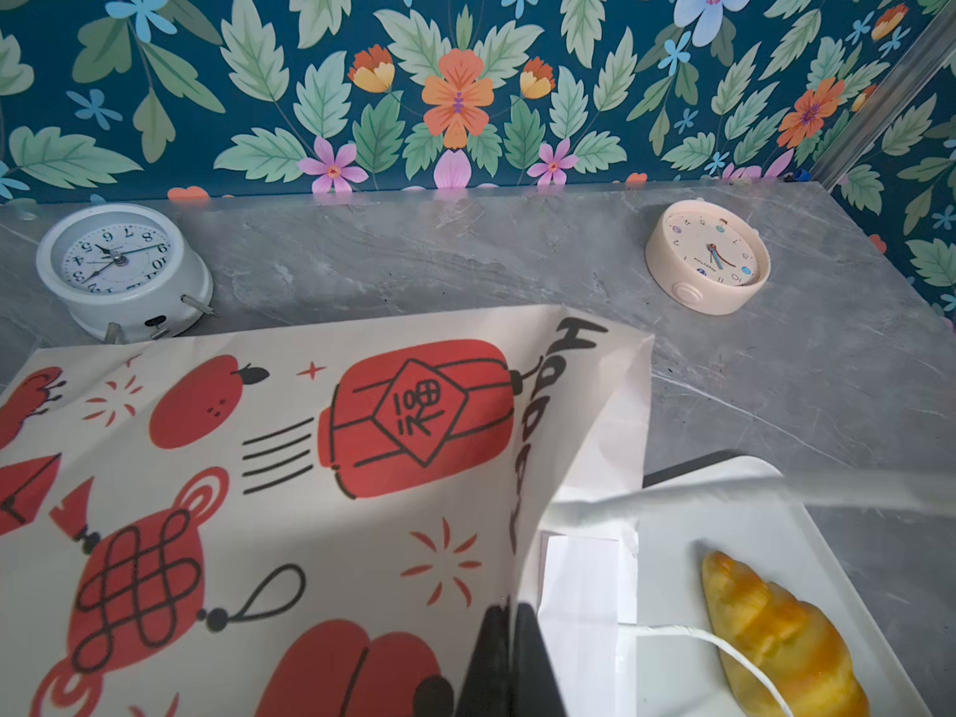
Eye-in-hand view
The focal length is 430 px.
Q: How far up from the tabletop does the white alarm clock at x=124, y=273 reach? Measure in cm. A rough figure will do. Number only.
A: 5
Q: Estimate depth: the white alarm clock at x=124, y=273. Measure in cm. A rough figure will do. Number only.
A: 29
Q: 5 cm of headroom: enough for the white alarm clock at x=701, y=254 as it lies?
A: Yes
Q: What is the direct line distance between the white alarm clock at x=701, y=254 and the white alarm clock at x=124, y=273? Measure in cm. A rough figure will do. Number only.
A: 49
